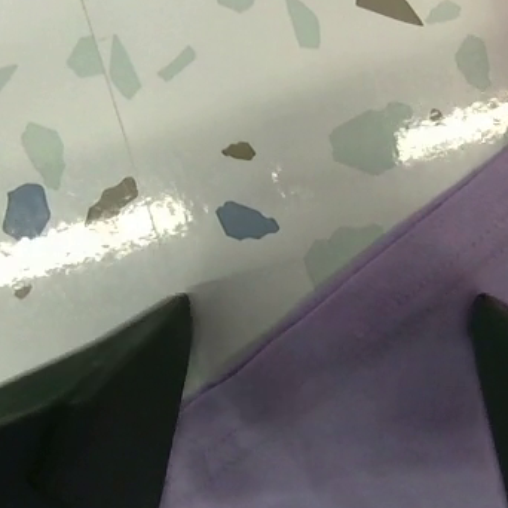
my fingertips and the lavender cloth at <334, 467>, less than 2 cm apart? No
